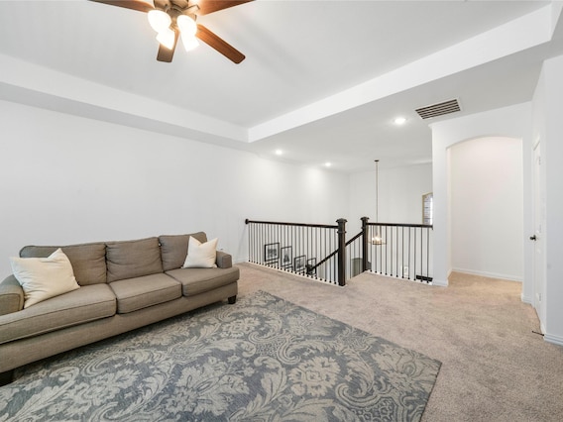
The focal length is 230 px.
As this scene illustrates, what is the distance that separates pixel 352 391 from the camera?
1.63m

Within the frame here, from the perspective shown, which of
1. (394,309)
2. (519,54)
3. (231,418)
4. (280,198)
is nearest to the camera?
(231,418)

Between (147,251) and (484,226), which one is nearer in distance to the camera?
(147,251)

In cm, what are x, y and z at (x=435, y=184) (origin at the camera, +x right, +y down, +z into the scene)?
(251, -43, 376)

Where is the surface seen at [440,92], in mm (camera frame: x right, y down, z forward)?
(1913, -1426, 2771)

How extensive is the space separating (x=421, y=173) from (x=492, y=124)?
14.8ft

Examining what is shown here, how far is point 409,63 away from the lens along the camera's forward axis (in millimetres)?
2641

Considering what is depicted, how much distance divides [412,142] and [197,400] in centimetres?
564

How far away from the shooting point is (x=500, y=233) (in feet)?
13.8

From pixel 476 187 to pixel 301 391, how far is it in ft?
15.9

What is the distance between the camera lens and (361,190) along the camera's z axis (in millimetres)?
9017

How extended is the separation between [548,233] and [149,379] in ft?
12.1

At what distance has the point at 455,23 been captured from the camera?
2.07 metres

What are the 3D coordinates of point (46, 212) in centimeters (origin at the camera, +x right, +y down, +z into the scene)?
(-321, 2, 324)

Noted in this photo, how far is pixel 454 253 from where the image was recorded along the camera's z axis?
463 cm

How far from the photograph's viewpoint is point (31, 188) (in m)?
3.14

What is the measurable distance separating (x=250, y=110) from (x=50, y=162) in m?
2.92

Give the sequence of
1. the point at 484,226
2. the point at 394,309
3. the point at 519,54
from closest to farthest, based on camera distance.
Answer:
the point at 519,54 < the point at 394,309 < the point at 484,226

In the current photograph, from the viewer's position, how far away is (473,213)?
4468 mm

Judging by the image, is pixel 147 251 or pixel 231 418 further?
pixel 147 251

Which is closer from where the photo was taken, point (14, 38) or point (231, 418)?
point (231, 418)

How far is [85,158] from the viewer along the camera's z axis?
3519mm

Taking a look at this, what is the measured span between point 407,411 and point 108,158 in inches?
184
